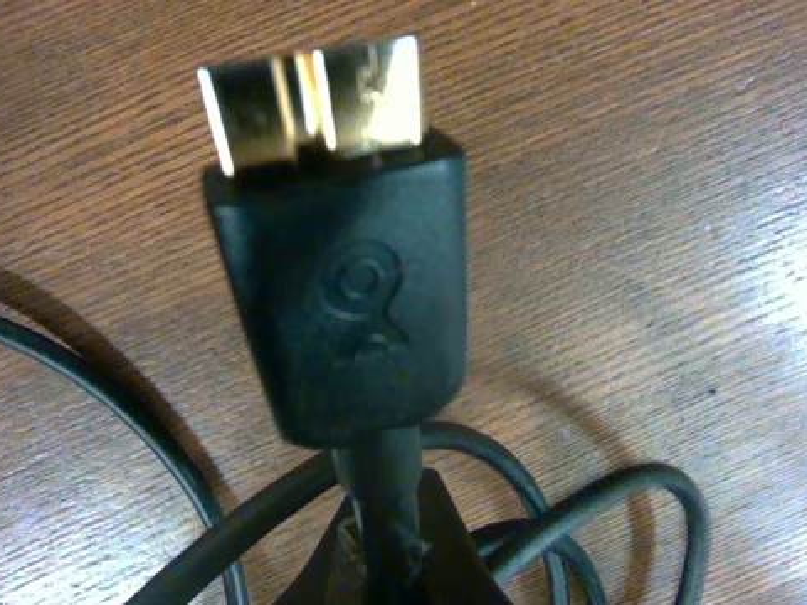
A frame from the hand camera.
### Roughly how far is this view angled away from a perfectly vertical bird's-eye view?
Around 9°

